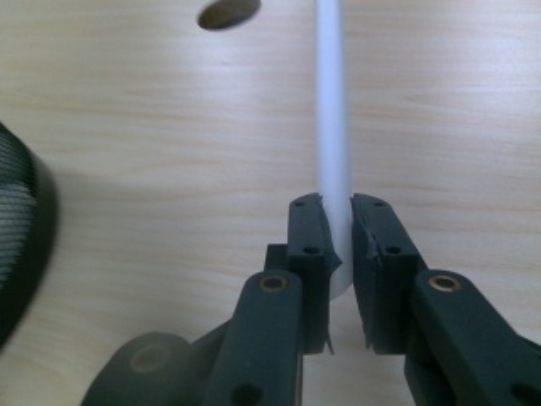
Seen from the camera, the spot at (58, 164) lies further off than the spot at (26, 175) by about 1.5 inches.
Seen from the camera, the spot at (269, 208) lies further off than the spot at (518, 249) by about 1.5 inches.
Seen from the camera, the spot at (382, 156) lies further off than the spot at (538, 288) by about 1.9 inches.
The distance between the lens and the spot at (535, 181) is 5.7 inches.
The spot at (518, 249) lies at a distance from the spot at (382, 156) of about 2.7 inches.
